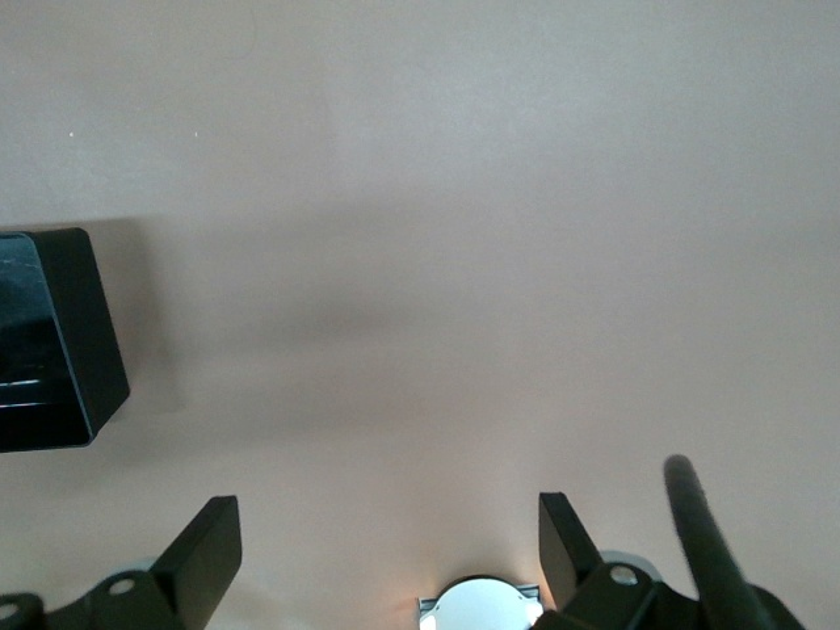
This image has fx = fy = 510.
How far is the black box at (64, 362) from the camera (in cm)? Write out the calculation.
Physical size ~ 24.9 cm
Endpoints: (64, 230), (64, 446)
Size in pixels = 446 - 230 = 216 px
Depth = focal length * physical size / size in pixels = 510 * 24.9 / 216 = 58.8 cm
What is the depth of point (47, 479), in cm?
70.1
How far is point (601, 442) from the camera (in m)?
0.693
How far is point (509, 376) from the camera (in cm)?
66.0
